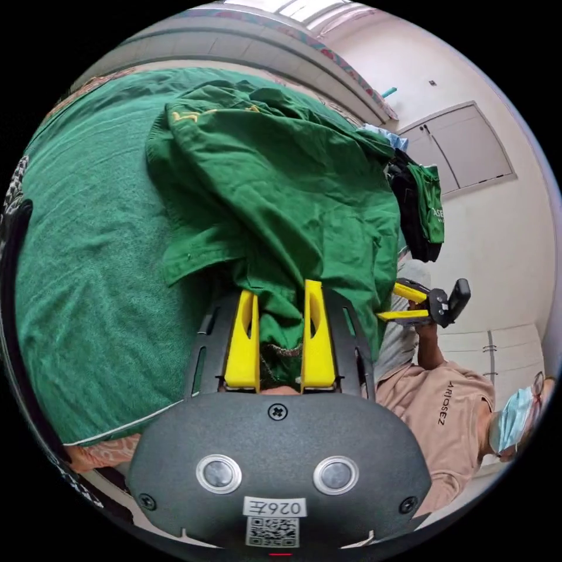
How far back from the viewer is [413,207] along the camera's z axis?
640mm

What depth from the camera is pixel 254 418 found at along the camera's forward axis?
0.045 metres

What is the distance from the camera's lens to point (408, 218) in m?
0.677

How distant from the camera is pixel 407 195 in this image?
0.635m
